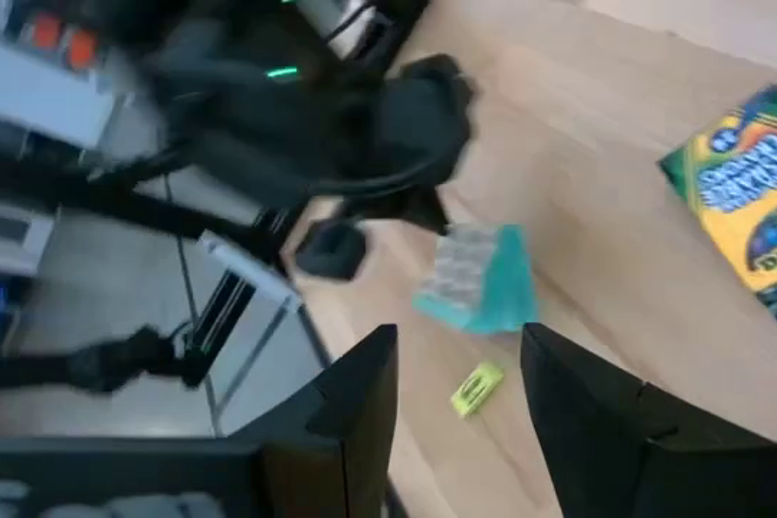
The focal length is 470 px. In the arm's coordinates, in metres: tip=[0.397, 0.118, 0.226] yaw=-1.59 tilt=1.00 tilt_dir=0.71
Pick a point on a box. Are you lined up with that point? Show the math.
Box: at (771, 180)
Going straight down, the gripper lands at: (722, 384)
Offset right in the picture: about 0.048 m
Offset up in the picture: about 0.102 m
Picture right, in the arm's axes = (cos(yaw), sin(yaw)) = (cos(-1.59), sin(-1.59)) = (-0.019, -1.000)
Picture up, in the arm's axes = (-sin(yaw), cos(yaw)) = (1.000, -0.019)
Move = offset right * picture right + offset up * picture up = 0.048 * (-0.019, -1.000) + 0.102 * (1.000, -0.019) = (0.101, -0.050) m
Goal = tip + move = (0.397, 0.118) + (0.101, -0.050) = (0.498, 0.068) m
Distance to move = sqrt(0.101^2 + (-0.050)^2) = 0.113 m
Lined up (within 0.02 m)? 0.113 >= 0.02, so no
